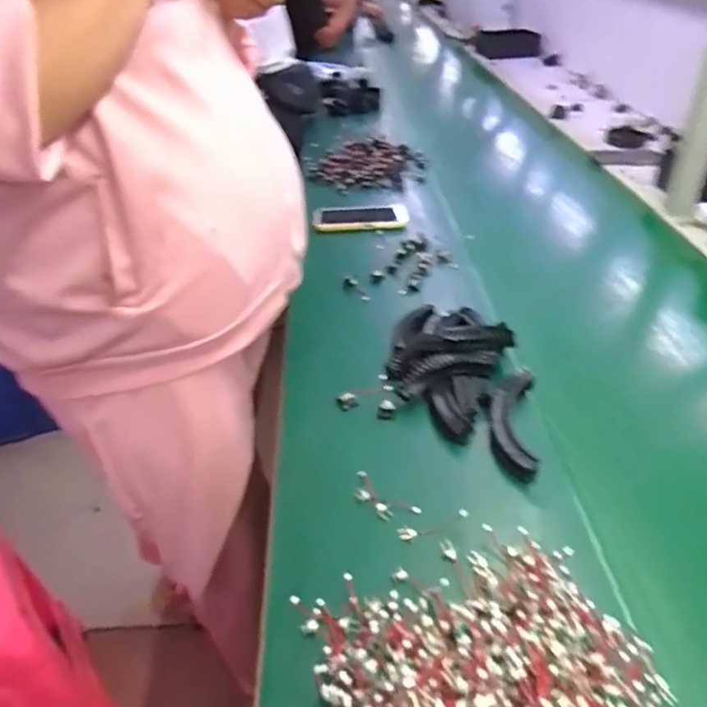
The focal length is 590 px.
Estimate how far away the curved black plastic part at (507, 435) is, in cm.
64.9
